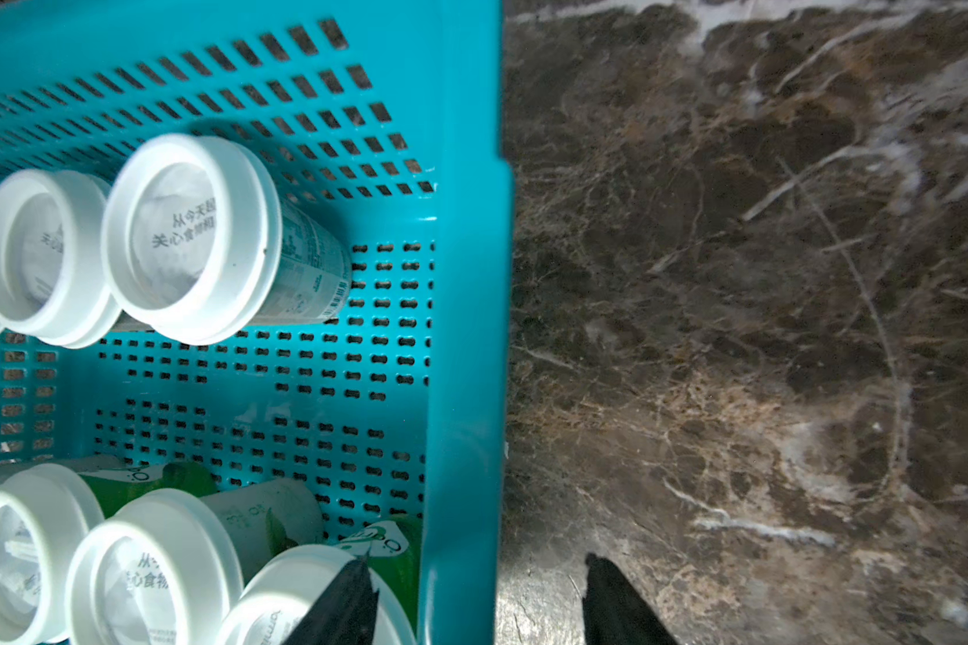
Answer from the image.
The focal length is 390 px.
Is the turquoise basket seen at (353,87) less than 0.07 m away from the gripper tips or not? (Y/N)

N.

